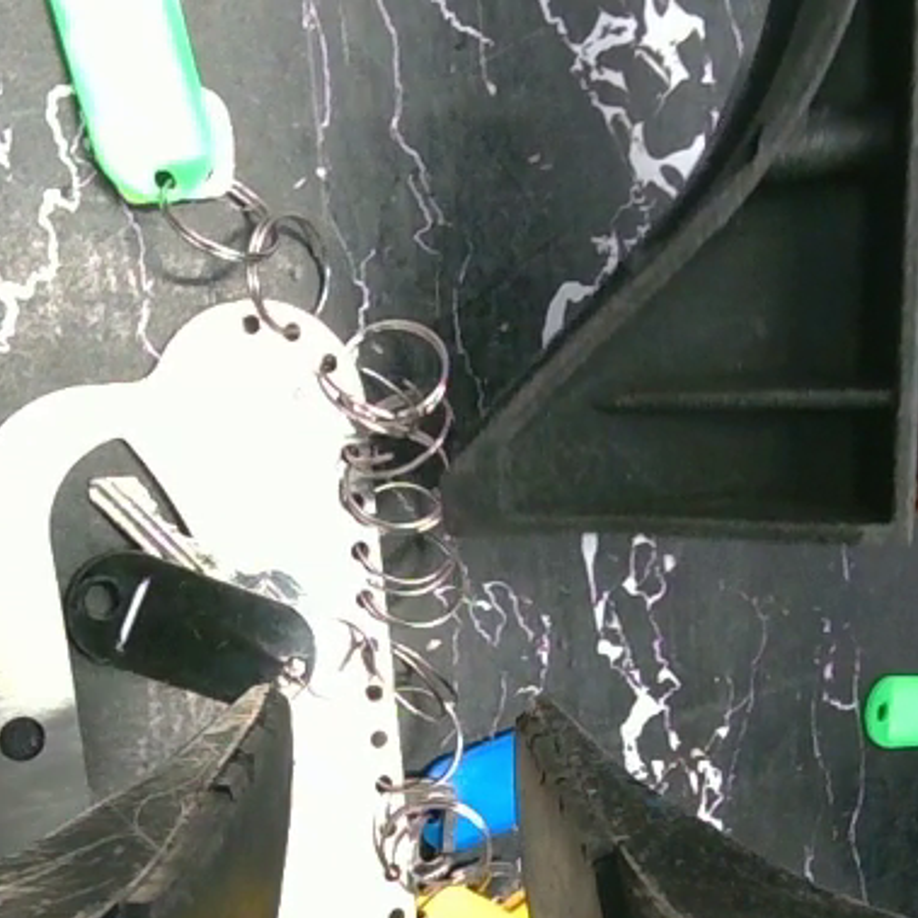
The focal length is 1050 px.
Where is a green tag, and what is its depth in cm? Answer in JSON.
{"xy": [158, 102], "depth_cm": 18.7}
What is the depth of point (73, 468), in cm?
19.0
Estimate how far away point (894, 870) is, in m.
0.330
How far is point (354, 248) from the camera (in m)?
0.215
